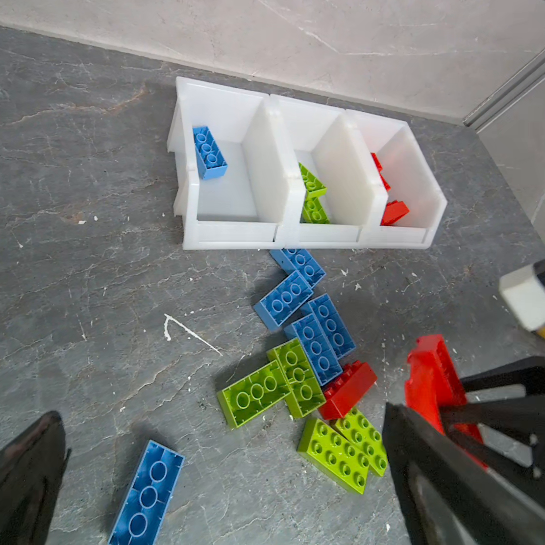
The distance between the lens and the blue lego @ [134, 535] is 9.1 in.
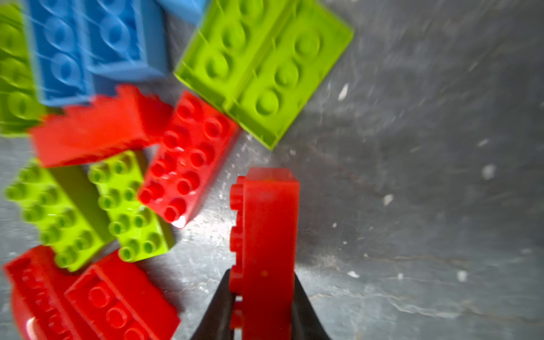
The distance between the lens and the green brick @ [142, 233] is 4.7 in.
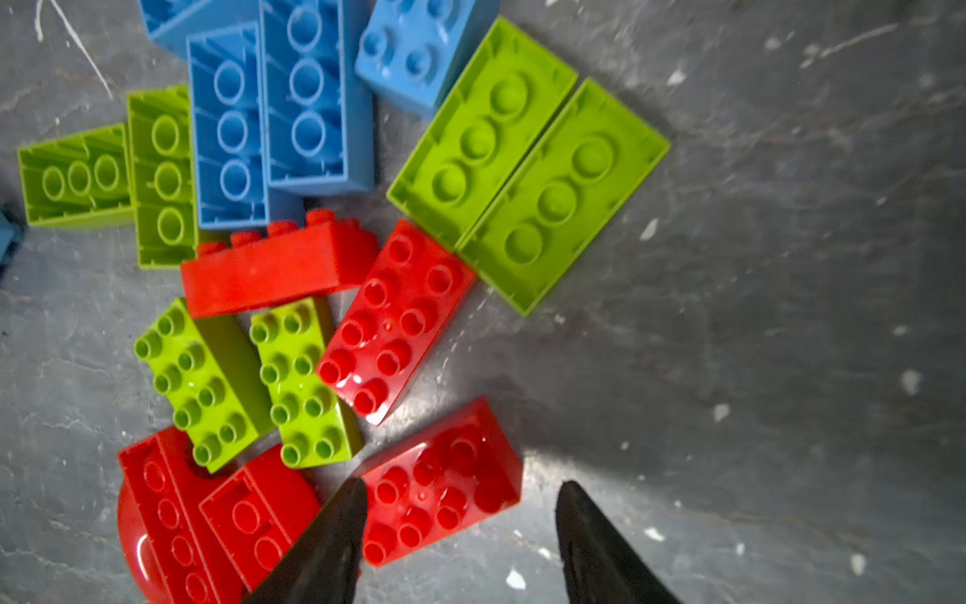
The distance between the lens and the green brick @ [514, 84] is 4.4 in.
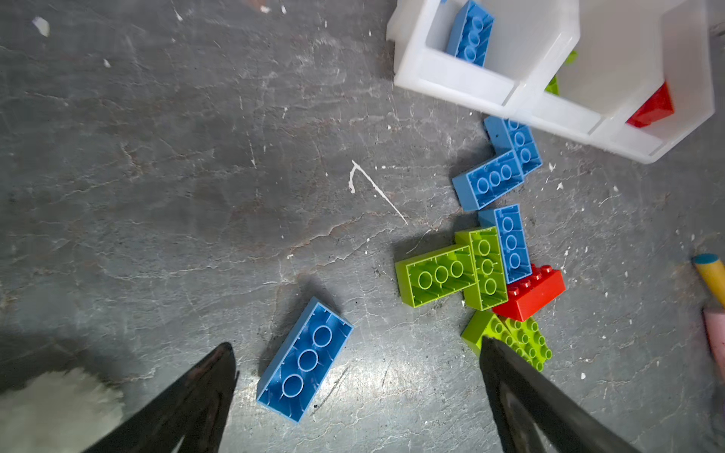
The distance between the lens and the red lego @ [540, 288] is 9.0 in.
